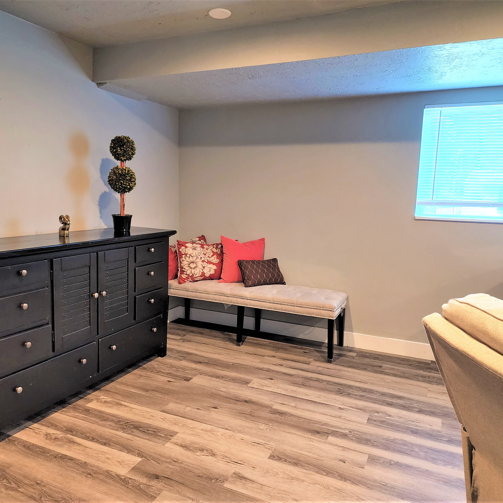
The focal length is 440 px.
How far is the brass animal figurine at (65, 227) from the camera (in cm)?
277.5
